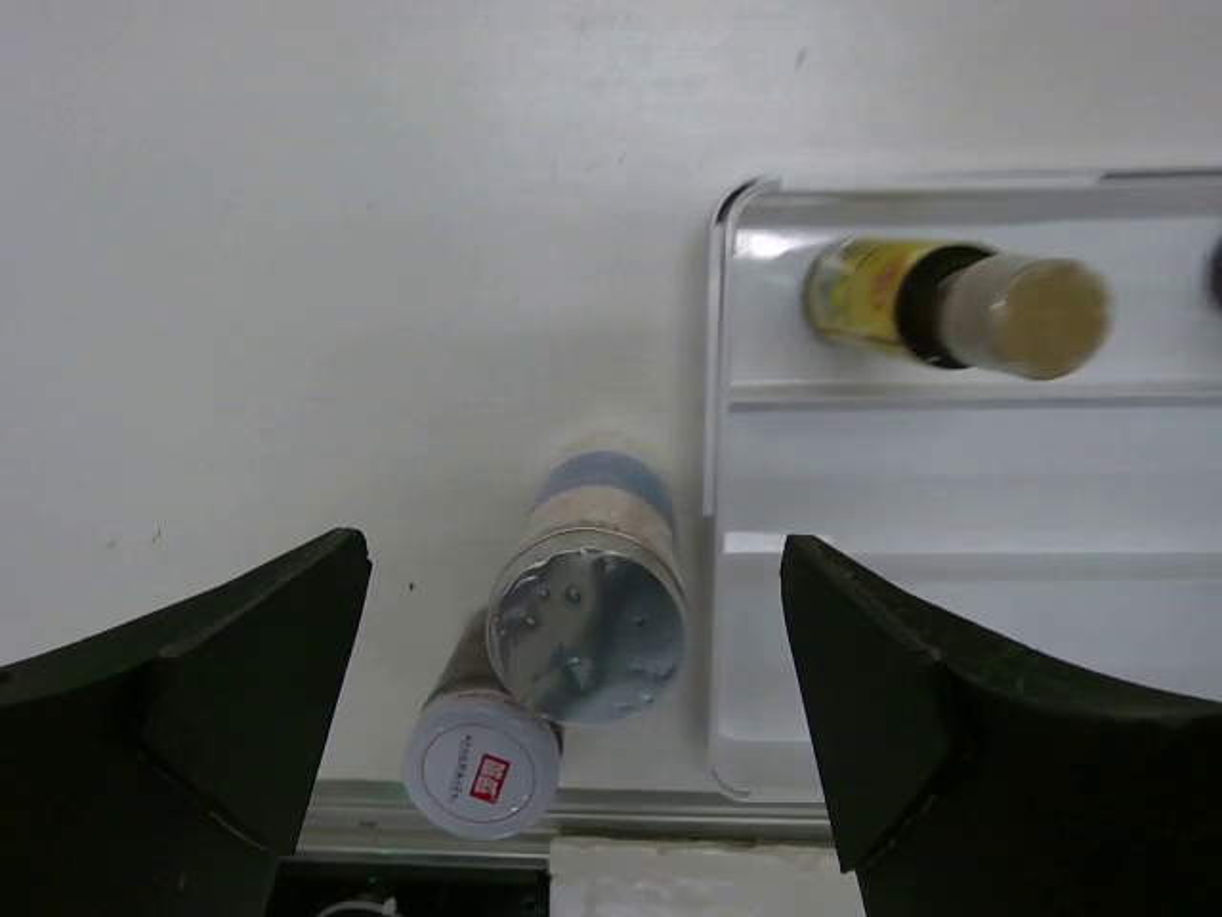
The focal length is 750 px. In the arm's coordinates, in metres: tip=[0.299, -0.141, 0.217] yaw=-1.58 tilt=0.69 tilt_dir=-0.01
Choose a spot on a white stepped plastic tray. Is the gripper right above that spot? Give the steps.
White stepped plastic tray: pixel (1051, 511)
Where the gripper would land: (591, 418)
Error right in the picture ≈ 0.210 m
Error up in the picture ≈ -0.041 m
Picture right, in the arm's axes = (cos(yaw), sin(yaw)) = (cos(-1.58), sin(-1.58)) = (-0.009, -1.000)
Picture up, in the arm's axes = (-sin(yaw), cos(yaw)) = (1.000, -0.009)
Move = error right × picture right + error up × picture up = 0.210 × (-0.009, -1.000) + (-0.041) × (1.000, -0.009) = (-0.043, -0.210) m
Goal = tip + move = (0.299, -0.141) + (-0.043, -0.210) = (0.256, -0.351) m
Length of the move = √((-0.043)² + (-0.210)²) = 0.214 m
Lined up (within 0.02 m)? 0.214 ≥ 0.02, so no
